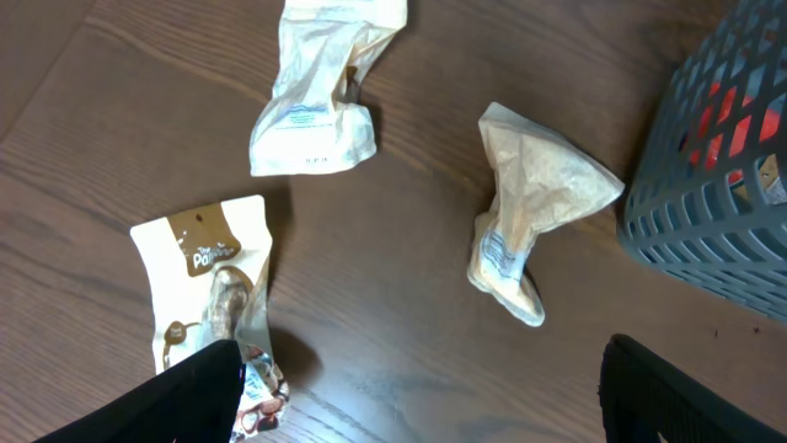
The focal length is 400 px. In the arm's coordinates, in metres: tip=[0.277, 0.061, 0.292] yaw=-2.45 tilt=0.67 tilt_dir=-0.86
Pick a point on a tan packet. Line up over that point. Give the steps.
Tan packet: pixel (203, 246)
Going straight down, the gripper lands at: (399, 321)
Error right in the picture: about -0.193 m
Error up in the picture: about 0.070 m
Picture right, in the arm's axes = (cos(yaw), sin(yaw)) = (cos(-2.45), sin(-2.45)) = (-0.770, -0.638)
Picture up, in the arm's axes = (-sin(yaw), cos(yaw)) = (0.638, -0.770)
Move = error right * picture right + error up * picture up = -0.193 * (-0.770, -0.638) + 0.070 * (0.638, -0.770) = (0.193, 0.069) m
Goal = tip + move = (0.277, 0.061) + (0.193, 0.069) = (0.470, 0.130) m
Length of the move = sqrt(0.193^2 + 0.069^2) = 0.205 m
Lined up already (within 0.02 m)? 0.205 >= 0.02, so no
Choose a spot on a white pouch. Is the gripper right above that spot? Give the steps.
White pouch: pixel (312, 134)
Going straight down, the gripper lands at: (399, 321)
Error right in the picture: about -0.082 m
Error up in the picture: about 0.173 m
Picture right, in the arm's axes = (cos(yaw), sin(yaw)) = (cos(-2.45), sin(-2.45)) = (-0.770, -0.638)
Picture up, in the arm's axes = (-sin(yaw), cos(yaw)) = (0.638, -0.770)
Move = error right * picture right + error up * picture up = -0.082 * (-0.770, -0.638) + 0.173 * (0.638, -0.770) = (0.174, -0.081) m
Goal = tip + move = (0.277, 0.061) + (0.174, -0.081) = (0.451, -0.020) m
Length of the move = sqrt(0.174^2 + (-0.081)^2) = 0.192 m
Lined up (within 0.02 m)? 0.192 >= 0.02, so no
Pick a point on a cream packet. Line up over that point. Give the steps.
Cream packet: pixel (556, 186)
Going straight down, the gripper lands at: (399, 321)
Error right in the picture: about 0.148 m
Error up in the picture: about 0.127 m
Picture right, in the arm's axes = (cos(yaw), sin(yaw)) = (cos(-2.45), sin(-2.45)) = (-0.770, -0.638)
Picture up, in the arm's axes = (-sin(yaw), cos(yaw)) = (0.638, -0.770)
Move = error right * picture right + error up * picture up = 0.148 * (-0.770, -0.638) + 0.127 * (0.638, -0.770) = (-0.033, -0.192) m
Goal = tip + move = (0.277, 0.061) + (-0.033, -0.192) = (0.244, -0.131) m
Length of the move = sqrt((-0.033)^2 + (-0.192)^2) = 0.195 m
Lined up already (within 0.02 m)? 0.195 >= 0.02, so no
